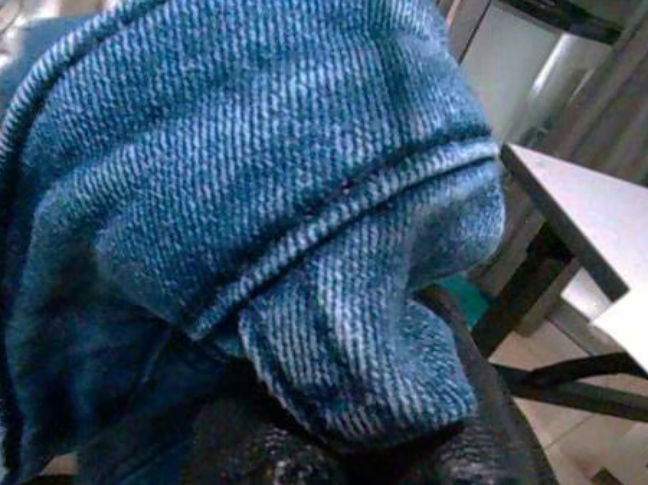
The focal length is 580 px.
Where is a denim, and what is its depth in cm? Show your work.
Pixel: (235, 170)
Endpoints: (90, 21), (306, 428)
Apparent size = sqrt((306 - 90)^2 + (428 - 21)^2) = 461 px
Actual size ≈ 5.0 cm
Depth = focal length * actual size / apparent size = 580 * 5.0 / 461 = 6.3 cm
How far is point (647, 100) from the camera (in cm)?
111.4
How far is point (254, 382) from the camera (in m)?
0.063
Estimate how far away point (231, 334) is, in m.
0.063
